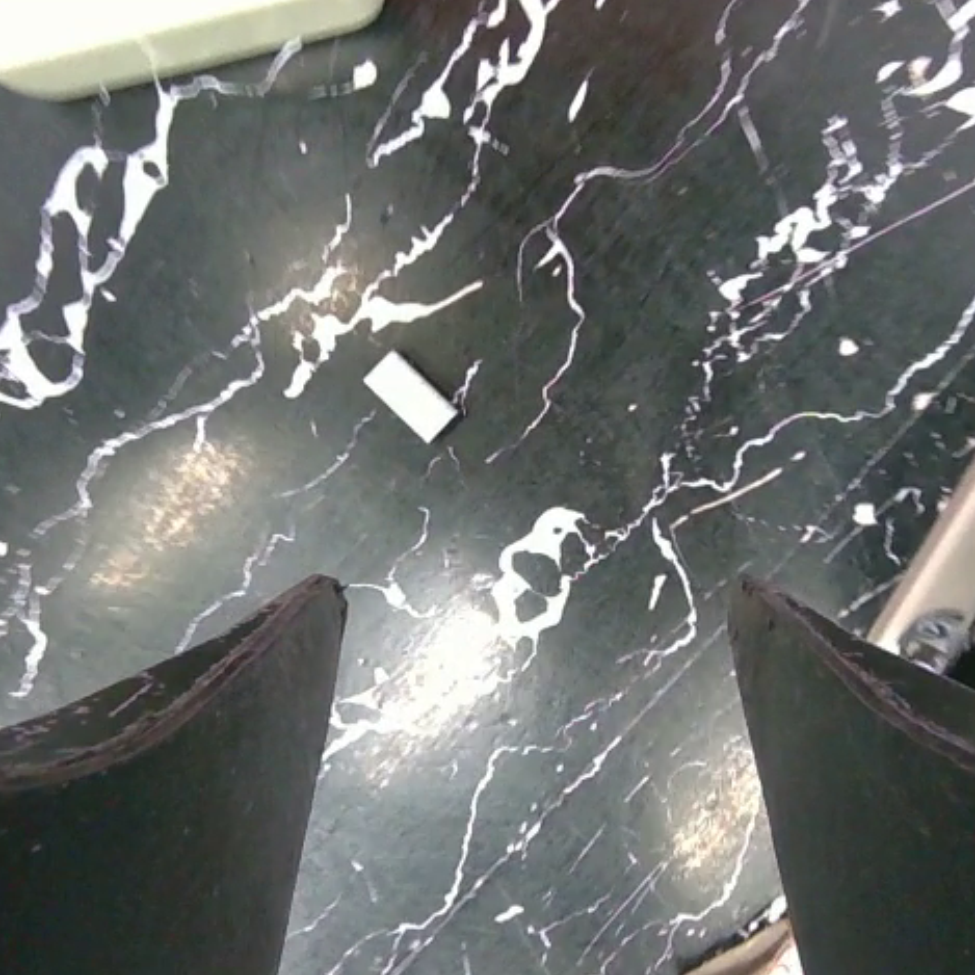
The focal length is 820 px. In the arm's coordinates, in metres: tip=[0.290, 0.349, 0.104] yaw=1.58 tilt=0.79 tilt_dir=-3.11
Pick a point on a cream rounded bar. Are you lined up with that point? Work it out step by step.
Cream rounded bar: pixel (53, 42)
Where the gripper would land if it went straight down: (552, 534)
Gap right in the image ~ -0.121 m
Gap up in the image ~ 0.127 m
Image right, in the arm's axes = (cos(yaw), sin(yaw)) = (cos(1.58), sin(1.58)) = (-0.009, 1.000)
Image up, in the arm's axes = (-sin(yaw), cos(yaw)) = (-1.000, -0.009)
Move = gap right * image right + gap up * image up = -0.121 * (-0.009, 1.000) + 0.127 * (-1.000, -0.009) = (-0.126, -0.122) m
Target = tip + move = (0.290, 0.349) + (-0.126, -0.122) = (0.164, 0.227) m
Length of the move = sqrt((-0.126)**2 + (-0.122)**2) = 0.175 m
Lined up (within 0.02 m)? 0.175 >= 0.02, so no
